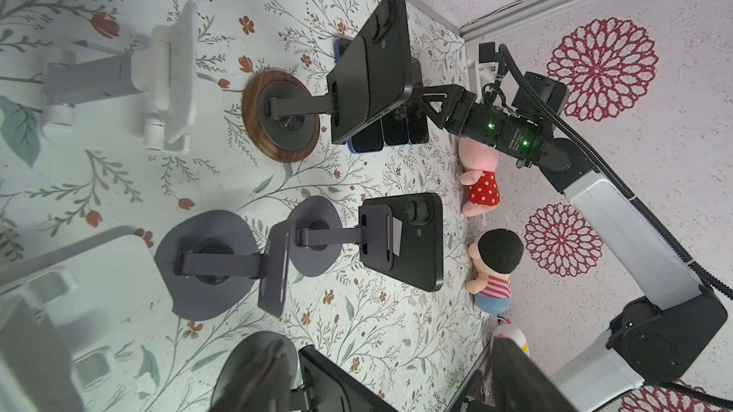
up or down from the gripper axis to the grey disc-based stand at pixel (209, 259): Down.
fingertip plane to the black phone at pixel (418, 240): 5.5 in.
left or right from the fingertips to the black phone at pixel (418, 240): Right.
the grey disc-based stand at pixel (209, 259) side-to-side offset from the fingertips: Left 5.6 in.
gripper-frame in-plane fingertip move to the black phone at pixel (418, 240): Right 0.9 in and down 2.5 in.
